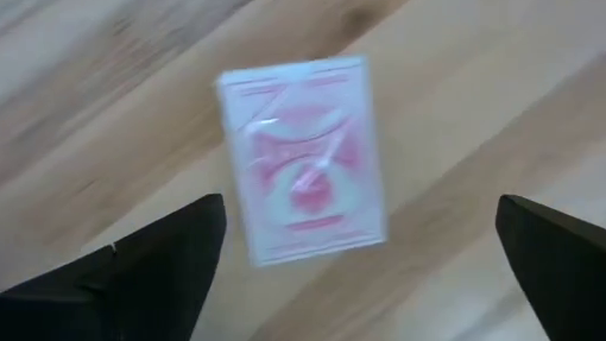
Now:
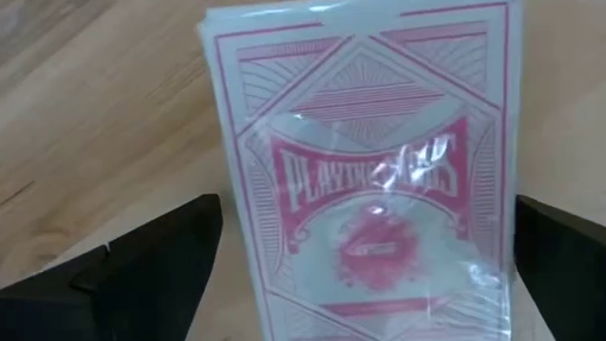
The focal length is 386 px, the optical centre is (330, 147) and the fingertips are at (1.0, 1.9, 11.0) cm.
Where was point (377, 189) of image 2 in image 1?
[308, 156]
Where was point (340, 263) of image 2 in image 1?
[292, 199]
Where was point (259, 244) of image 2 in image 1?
[249, 191]
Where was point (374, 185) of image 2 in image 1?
[307, 155]
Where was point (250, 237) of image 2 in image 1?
[247, 189]
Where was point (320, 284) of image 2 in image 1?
[282, 213]
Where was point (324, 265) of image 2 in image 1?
[284, 201]
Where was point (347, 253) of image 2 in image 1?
[295, 193]
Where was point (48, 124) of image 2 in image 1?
[114, 139]
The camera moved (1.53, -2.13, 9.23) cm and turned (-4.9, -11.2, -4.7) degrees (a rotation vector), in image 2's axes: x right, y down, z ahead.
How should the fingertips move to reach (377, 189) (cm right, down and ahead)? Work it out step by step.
Same point in image 1: (308, 156)
Lens distortion: small
Corrected for the turn = (308, 156) rotated by (4.9, 11.2, 4.7) degrees = (385, 124)
Shift in y = 124 - 189 = -65 px
Pixels from centre = 124 - 147 = -23 px
Depth = (focal length * move down - pixels from centre * move ahead) / shift = (386 * (-2.13) - (-23) * 9.23) / (-65) = (-822.18 - (-212.29)) / (-65) = -609.89 / (-65) = 9.4 cm
Right of the camera = (x - centre x) * depth / focal length = (377 - 330) * 9.4 / 386 = 1.1 cm
Down from the camera = (y - centre y) * depth / focal length = (189 - 147) * 9.4 / 386 = 1.0 cm
Offset = (right, down, depth) - fingertips = (1.1, 1.0, 9.4) - (1.0, 1.9, 11.0) = (0.1, -0.9, -1.6) cm
Between the fingers? maybe
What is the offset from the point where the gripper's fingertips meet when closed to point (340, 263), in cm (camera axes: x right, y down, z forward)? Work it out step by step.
Same point in image 1: (292, 199)
Lens distortion: small
Corrected for the turn = (292, 199) rotated by (4.9, 11.2, 4.7) degrees = (365, 165)
Shift in y = 165 - 263 = -98 px
Pixels from centre = 165 - 147 = 18 px
Depth = (focal length * move down - pixels from centre * move ahead) / shift = (386 * (-2.13) - 18 * 9.23) / (-98) = (-822.18 - 166.14) / (-98) = -988.32 / (-98) = 10.1 cm
Right of the camera = (x - centre x) * depth / focal length = (340 - 330) * 10.1 / 386 = 0.3 cm
Down from the camera = (y - centre y) * depth / focal length = (263 - 147) * 10.1 / 386 = 3.0 cm
Offset = (right, down, depth) - fingertips = (0.3, 3.0, 10.1) - (1.0, 1.9, 11.0) = (-0.7, 1.1, -0.9) cm
Between the fingers? yes
